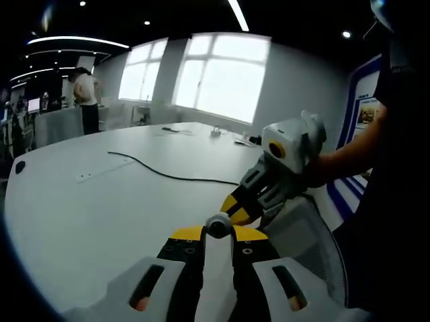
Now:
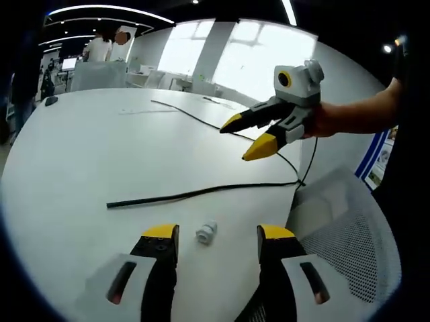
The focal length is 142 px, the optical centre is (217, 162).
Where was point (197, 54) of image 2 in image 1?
[154, 77]
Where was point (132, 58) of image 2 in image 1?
[94, 89]
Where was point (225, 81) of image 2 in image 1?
[184, 101]
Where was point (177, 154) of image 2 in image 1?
[137, 228]
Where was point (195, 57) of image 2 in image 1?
[153, 81]
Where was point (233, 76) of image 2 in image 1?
[191, 95]
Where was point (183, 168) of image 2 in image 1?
[144, 244]
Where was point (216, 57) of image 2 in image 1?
[172, 78]
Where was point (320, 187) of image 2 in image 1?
[282, 226]
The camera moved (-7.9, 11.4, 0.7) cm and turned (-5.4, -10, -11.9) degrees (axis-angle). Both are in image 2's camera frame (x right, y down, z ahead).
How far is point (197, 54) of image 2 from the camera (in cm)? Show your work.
Match in image 1: (154, 77)
Lens distortion: too large to triangulate
Estimated depth ≈ 289.0 cm
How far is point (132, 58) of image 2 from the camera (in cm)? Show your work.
Match in image 1: (94, 89)
Lens distortion: too large to triangulate
Estimated depth ≈ 374.8 cm
